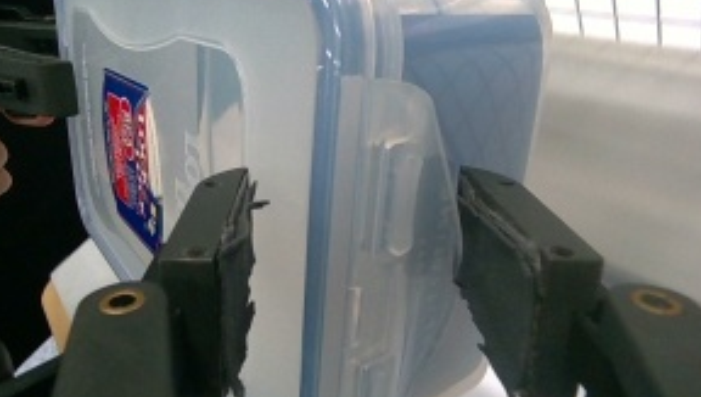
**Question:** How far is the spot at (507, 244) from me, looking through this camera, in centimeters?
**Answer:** About 8.2 cm

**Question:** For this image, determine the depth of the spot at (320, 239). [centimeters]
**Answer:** About 8.9 cm

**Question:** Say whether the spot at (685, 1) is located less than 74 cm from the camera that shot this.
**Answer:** Yes

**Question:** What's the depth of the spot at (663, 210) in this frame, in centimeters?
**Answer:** About 27.7 cm

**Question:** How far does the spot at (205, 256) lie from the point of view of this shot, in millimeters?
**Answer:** About 69 mm

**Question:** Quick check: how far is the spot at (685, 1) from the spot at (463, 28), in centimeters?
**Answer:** About 33.9 cm

